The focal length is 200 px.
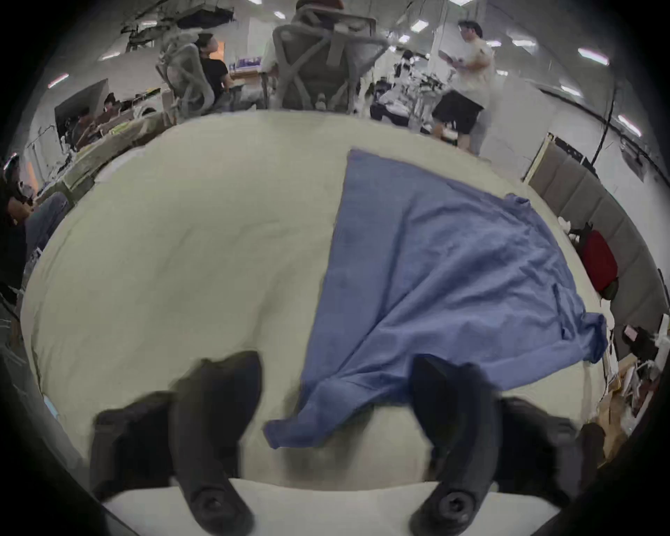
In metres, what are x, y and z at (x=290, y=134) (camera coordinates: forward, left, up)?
(0.485, 0.130, 0.390)

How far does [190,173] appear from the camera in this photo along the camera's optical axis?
319mm

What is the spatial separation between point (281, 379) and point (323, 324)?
6.1 centimetres

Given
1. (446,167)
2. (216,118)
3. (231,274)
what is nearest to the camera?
(231,274)

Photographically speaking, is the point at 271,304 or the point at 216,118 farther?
the point at 216,118

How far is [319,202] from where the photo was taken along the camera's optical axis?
0.281 m

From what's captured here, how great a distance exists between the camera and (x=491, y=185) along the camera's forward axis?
1.655ft

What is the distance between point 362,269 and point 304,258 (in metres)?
0.064

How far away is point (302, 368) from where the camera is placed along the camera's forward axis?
0.146m

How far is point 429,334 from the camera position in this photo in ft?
0.561

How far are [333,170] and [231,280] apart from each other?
0.279 metres

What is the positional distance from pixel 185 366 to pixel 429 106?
413.0 cm

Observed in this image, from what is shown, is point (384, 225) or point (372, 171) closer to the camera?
point (384, 225)

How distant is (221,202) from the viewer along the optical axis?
264 millimetres

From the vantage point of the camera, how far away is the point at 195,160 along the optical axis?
14.28 inches

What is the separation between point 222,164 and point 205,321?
35.3 centimetres

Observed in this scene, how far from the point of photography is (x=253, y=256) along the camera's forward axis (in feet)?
0.684

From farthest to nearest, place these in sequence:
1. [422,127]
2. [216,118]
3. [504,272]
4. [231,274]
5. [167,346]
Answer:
1. [422,127]
2. [216,118]
3. [504,272]
4. [231,274]
5. [167,346]

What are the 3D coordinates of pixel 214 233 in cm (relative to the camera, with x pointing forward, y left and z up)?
(22.4, 15.6, 4.6)

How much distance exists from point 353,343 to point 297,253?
0.374 feet

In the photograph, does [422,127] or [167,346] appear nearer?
[167,346]

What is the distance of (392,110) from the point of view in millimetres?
2572

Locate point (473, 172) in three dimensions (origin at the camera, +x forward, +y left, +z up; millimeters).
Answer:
(538, -486, 338)
